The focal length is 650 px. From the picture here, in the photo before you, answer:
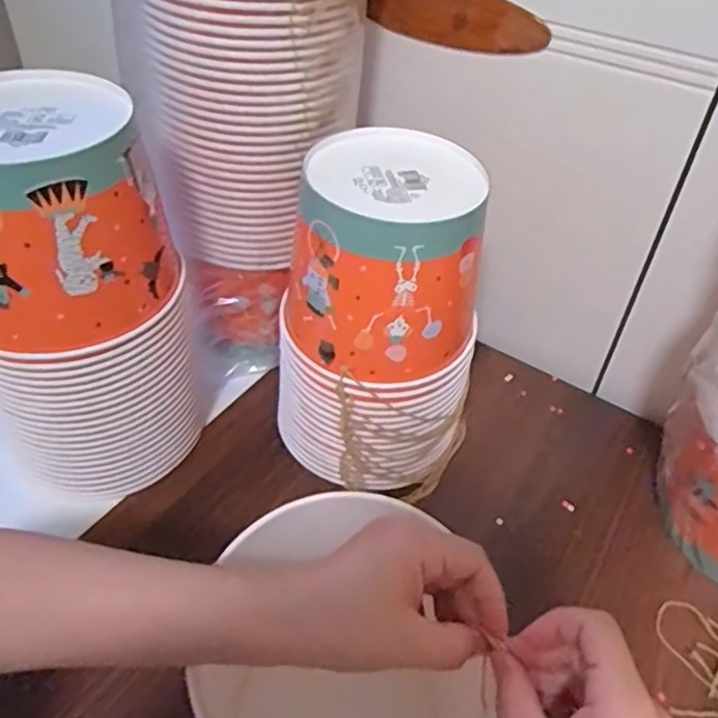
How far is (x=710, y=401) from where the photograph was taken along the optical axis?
0.452 metres

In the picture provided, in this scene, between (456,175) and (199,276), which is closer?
(456,175)

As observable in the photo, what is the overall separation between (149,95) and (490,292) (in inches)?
15.09

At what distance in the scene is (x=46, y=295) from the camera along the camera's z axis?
16.03 inches

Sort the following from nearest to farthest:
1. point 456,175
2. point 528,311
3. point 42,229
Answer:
point 42,229
point 456,175
point 528,311

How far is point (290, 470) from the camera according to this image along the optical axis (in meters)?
0.583

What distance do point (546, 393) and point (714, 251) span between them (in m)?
0.214

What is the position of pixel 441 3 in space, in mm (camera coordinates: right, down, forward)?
(69, -298, 519)

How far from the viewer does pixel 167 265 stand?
0.466 m

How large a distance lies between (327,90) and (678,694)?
0.507 meters

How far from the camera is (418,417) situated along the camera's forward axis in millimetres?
521

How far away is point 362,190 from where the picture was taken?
441 mm

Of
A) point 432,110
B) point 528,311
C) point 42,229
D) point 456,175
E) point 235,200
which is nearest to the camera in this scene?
point 42,229

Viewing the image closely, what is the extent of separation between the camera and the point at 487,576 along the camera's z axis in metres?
0.325

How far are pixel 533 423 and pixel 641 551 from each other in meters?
0.146

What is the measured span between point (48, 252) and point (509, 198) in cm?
42.1

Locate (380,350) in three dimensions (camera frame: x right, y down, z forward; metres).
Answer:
(0.016, -0.008, 0.463)

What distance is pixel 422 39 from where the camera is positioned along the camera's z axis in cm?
55.7

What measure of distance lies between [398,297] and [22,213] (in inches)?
9.08

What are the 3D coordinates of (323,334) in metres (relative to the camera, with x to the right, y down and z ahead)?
(-0.025, -0.019, 0.473)

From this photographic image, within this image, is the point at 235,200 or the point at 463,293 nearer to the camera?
the point at 463,293

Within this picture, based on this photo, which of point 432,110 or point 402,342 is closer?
point 402,342

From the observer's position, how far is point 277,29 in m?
0.442
